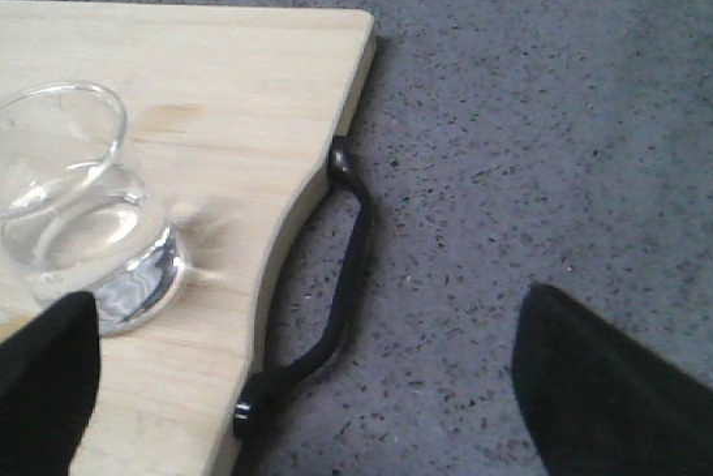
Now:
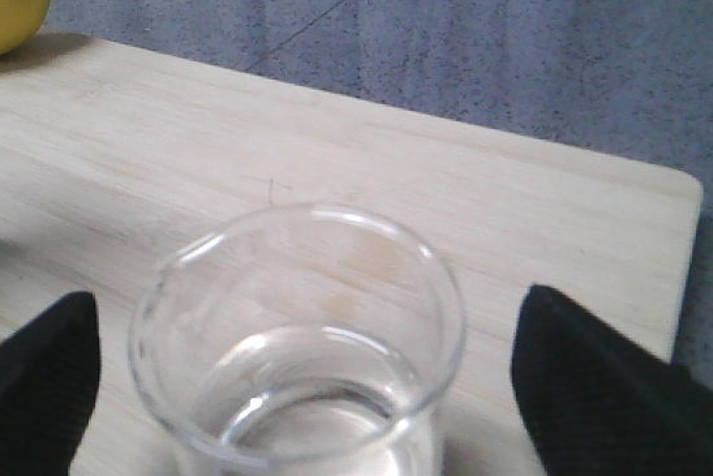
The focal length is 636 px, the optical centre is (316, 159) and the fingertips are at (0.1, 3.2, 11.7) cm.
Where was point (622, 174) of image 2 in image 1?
[319, 21]
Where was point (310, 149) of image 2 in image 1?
[94, 54]
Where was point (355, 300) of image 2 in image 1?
[135, 149]
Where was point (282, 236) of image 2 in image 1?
[32, 114]
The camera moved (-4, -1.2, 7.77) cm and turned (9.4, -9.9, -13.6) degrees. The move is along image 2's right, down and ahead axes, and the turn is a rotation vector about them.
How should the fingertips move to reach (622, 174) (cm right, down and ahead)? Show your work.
In image 1: (319, 21)
Lens distortion: small
With the camera's turn undone = (319, 21) rotated by (-9.4, 9.9, 13.6) degrees = (448, 143)
Shift in x = 448 - 622 = -174 px
Pixels from centre = 448 - 316 = 132 px
Depth = (focal length × move right - pixels from centre × move ahead) / shift = (636 × (-4) - 132 × 7.77) / (-174) = (-2544 - 1025.64) / (-174) = -3569.64 / (-174) = 20.5 cm
Right of the camera = (x - centre x) × depth / focal length = (622 - 316) × 20.5 / 636 = 9.9 cm
Down from the camera = (y - centre y) × depth / focal length = (174 - 159) × 20.5 / 636 = 0.5 cm
From the fingertips = (right, down, depth) - fingertips = (9.9, 0.5, 20.5) - (0.1, 3.2, 11.7) = (9.8, -2.7, 8.8) cm
Between the fingers? no
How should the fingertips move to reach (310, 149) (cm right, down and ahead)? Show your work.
In image 1: (94, 54)
Lens distortion: small
With the camera's turn undone = (94, 54) rotated by (-9.4, 9.9, 13.6) degrees = (230, 127)
Shift in x = 230 - 310 = -80 px
Pixels from centre = 230 - 316 = -86 px
Depth = (focal length × move right - pixels from centre × move ahead) / shift = (636 × (-4) - (-86) × 7.77) / (-80) = (-2544 - (-668.22)) / (-80) = -1875.78 / (-80) = 23.4 cm
Right of the camera = (x - centre x) × depth / focal length = (310 - 316) × 23.4 / 636 = -0.2 cm
Down from the camera = (y - centre y) × depth / focal length = (149 - 159) × 23.4 / 636 = -0.4 cm
From the fingertips = (right, down, depth) - fingertips = (-0.2, -0.4, 23.4) - (0.1, 3.2, 11.7) = (-0.3, -3.6, 11.7) cm
Between the fingers? no
